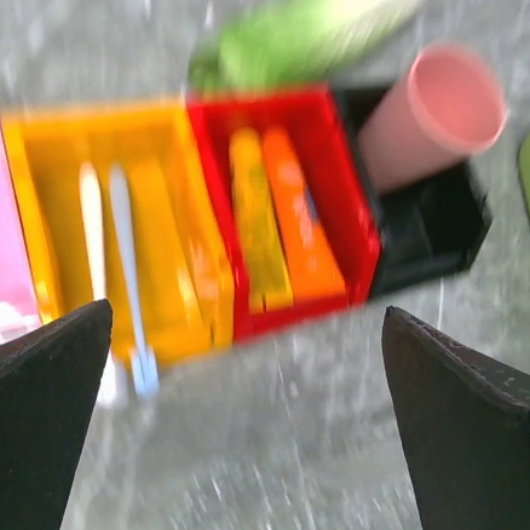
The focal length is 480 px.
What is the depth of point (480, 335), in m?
0.474
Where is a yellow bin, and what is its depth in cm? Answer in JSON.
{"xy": [184, 269], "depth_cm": 38.8}
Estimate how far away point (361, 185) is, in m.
0.374
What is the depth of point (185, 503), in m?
0.353
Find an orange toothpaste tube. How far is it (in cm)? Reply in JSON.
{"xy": [316, 277], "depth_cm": 38.1}
